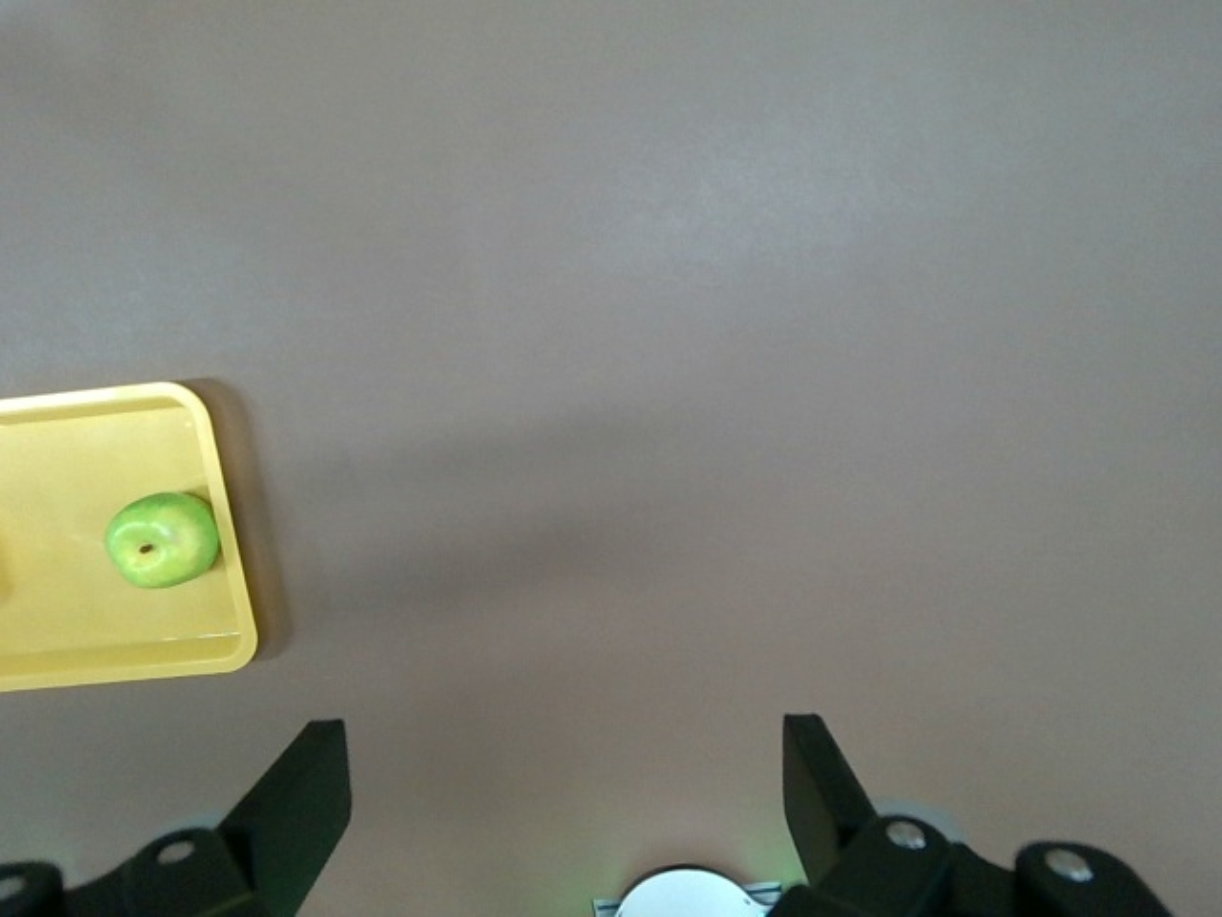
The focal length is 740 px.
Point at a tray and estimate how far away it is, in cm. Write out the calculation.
Location: (83, 453)
Edges: (104, 389), (130, 678)
Apparent size = sqrt((130 - 104)^2 + (678 - 389)^2) = 290 px
True size: about 26.8 cm
Depth = focal length * true size / apparent size = 740 * 26.8 / 290 = 68.4 cm
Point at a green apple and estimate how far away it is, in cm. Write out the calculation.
Location: (163, 543)
Edges: (107, 553), (214, 527)
Apparent size = sqrt((214 - 107)^2 + (553 - 527)^2) = 110 px
True size: about 8.5 cm
Depth = focal length * true size / apparent size = 740 * 8.5 / 110 = 57.2 cm
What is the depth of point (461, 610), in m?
0.68
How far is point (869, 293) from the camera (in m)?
0.59
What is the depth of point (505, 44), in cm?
56.9
